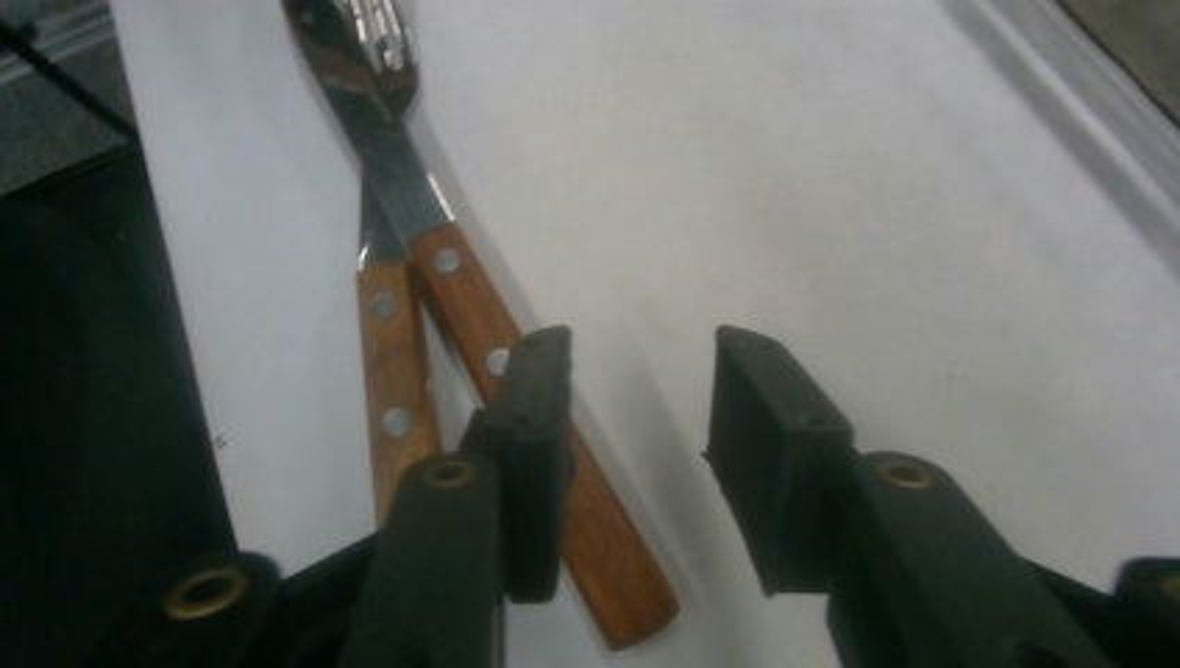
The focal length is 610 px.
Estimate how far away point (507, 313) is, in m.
0.137
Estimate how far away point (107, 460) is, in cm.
16.8
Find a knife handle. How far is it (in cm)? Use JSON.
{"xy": [399, 399], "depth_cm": 11.6}
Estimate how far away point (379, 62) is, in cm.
16.5
